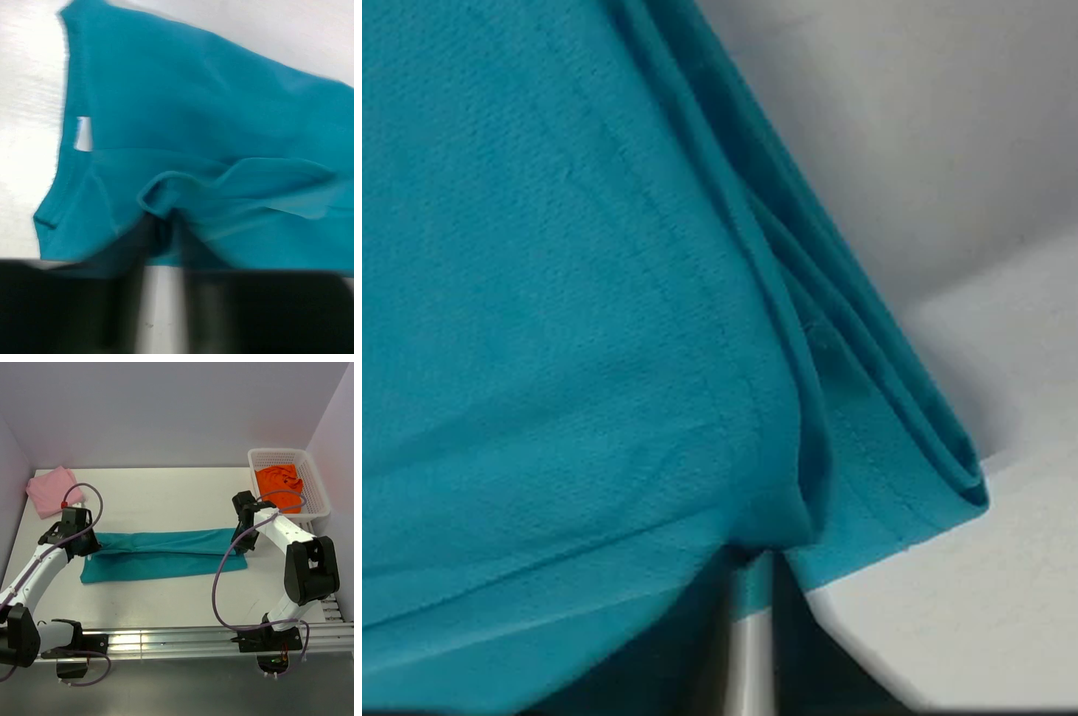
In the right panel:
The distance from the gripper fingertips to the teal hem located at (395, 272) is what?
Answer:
About 92 millimetres
